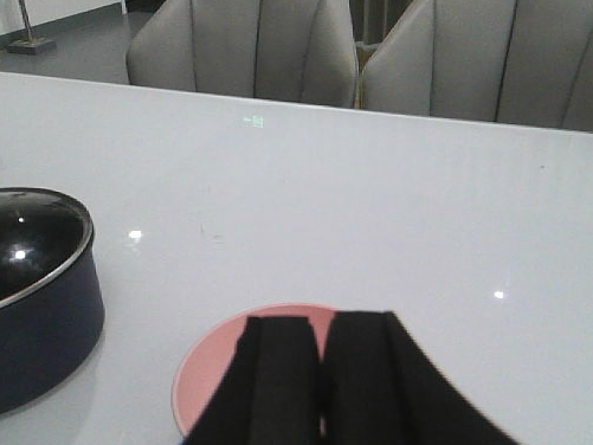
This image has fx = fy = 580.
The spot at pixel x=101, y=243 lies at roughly 58.3 cm from the camera.
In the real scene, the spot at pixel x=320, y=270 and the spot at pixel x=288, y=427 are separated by 45.6 cm, point to point.
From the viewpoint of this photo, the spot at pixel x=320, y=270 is 53.9 cm away.
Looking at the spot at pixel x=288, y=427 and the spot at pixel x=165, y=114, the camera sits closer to the spot at pixel x=288, y=427.
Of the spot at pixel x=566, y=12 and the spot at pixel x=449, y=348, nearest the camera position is the spot at pixel x=449, y=348.
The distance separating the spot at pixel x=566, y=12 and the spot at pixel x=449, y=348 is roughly 80.3 cm.
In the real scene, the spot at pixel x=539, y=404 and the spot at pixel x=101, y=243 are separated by 41.4 cm, point to point.
